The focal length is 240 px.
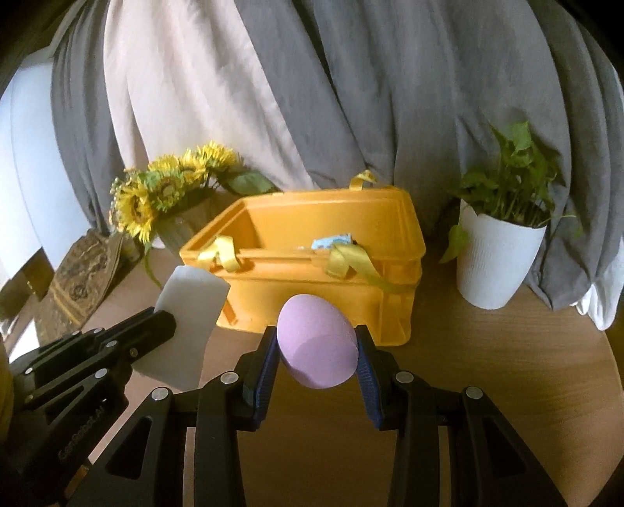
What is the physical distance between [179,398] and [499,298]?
389 millimetres

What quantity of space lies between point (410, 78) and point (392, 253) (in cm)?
26.3

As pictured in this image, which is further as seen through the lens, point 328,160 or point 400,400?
point 328,160

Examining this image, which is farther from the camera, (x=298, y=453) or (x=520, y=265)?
(x=520, y=265)

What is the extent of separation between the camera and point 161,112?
1.230ft

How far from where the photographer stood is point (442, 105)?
9.94 inches

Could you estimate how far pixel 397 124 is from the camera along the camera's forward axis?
34.4 cm

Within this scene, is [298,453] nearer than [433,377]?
Yes

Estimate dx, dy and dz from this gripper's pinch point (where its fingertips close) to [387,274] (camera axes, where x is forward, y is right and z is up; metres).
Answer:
(0.085, 0.065, 0.031)

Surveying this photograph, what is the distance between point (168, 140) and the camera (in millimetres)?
415

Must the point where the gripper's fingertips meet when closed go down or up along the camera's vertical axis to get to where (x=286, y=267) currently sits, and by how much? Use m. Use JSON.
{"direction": "up", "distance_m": 0.038}

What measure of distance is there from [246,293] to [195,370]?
0.171m

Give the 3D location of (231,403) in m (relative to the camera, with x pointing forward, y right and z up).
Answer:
(0.067, -0.028, -0.045)

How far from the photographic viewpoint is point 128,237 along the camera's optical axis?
572 mm

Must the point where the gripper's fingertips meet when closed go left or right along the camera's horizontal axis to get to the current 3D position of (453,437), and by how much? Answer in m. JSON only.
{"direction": "right", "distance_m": 0.045}

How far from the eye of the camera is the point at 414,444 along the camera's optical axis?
46 mm

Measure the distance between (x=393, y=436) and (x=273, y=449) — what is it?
12.7 cm

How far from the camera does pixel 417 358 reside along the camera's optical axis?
26.6 cm

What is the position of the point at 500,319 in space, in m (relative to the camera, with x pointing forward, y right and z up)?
(0.280, 0.283, -0.077)

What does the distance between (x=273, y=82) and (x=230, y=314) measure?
1.474 ft

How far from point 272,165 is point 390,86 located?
10.83 inches

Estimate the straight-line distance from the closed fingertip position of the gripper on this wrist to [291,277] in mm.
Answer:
128

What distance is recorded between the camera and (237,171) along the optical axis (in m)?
0.448

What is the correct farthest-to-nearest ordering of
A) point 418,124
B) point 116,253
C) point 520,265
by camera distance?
point 116,253 > point 418,124 > point 520,265

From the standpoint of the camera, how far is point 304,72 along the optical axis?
29.1 cm

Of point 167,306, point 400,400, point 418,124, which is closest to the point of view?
point 400,400

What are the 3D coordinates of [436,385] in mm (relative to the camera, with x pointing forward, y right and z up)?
(232, 143, -137)
